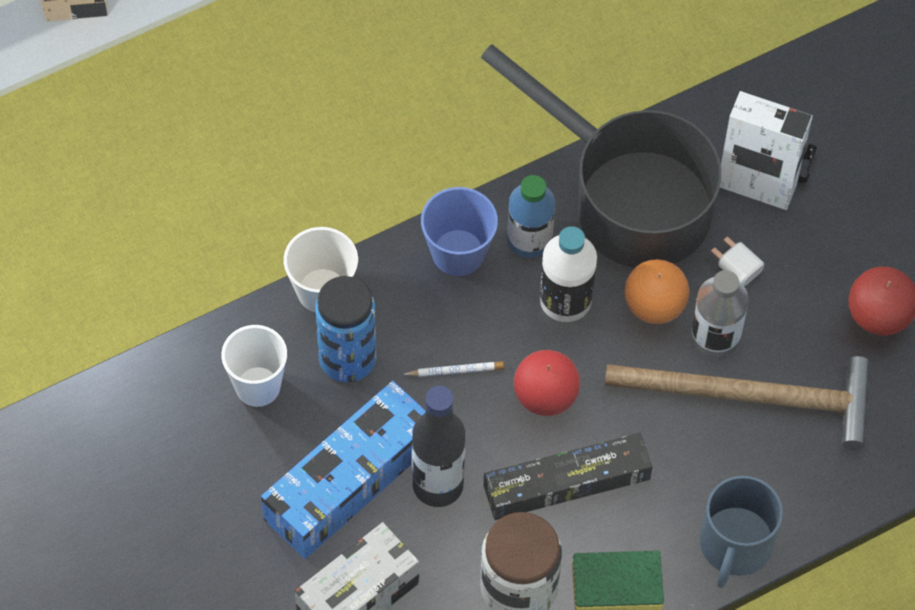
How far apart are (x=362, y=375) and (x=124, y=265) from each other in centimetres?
105.8

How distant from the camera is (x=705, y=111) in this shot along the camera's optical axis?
3.628 metres

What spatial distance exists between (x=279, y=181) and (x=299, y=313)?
1.013m

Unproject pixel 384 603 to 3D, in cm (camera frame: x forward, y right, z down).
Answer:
(329.1, -8.3, 33.9)

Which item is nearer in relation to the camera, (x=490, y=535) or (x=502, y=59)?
(x=490, y=535)

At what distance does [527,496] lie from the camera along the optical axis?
334.2 centimetres

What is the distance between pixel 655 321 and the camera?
3.454m

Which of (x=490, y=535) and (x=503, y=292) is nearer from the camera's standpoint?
(x=490, y=535)

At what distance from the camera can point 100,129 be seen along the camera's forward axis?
14.824 feet

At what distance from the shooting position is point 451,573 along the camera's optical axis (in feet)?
10.949

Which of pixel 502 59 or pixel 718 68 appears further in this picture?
pixel 718 68

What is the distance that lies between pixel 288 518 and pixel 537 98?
0.611m

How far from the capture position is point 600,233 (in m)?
3.494

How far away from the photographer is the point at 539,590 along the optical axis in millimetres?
3234

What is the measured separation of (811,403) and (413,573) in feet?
1.708

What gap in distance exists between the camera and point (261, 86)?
455.8cm

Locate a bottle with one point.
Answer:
(719, 315)

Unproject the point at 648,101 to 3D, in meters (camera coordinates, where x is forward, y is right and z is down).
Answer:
(4.554, 0.298, -0.319)
